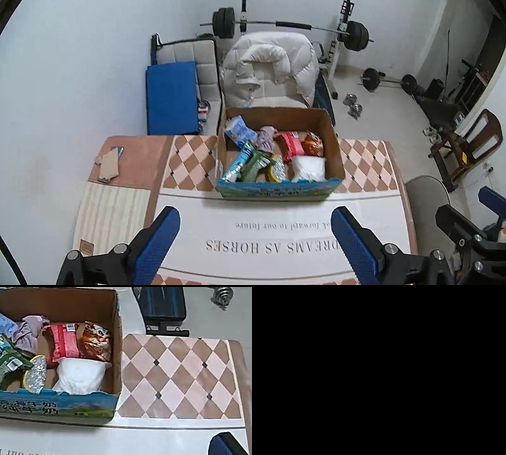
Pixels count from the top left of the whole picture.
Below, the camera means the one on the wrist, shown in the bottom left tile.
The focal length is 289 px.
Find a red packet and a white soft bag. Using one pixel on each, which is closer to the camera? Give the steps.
Red packet: pixel (64, 339), depth ≈ 67.1 cm
White soft bag: pixel (81, 375), depth ≈ 58.7 cm
Comparison: 58.7 < 67.1
Closer: white soft bag
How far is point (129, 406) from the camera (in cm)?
62.4
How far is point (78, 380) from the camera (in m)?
0.580
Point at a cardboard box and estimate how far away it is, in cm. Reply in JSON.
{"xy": [116, 333], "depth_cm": 63.3}
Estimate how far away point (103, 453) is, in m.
0.562
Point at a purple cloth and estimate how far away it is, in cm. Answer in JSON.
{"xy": [30, 331], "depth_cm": 68.2}
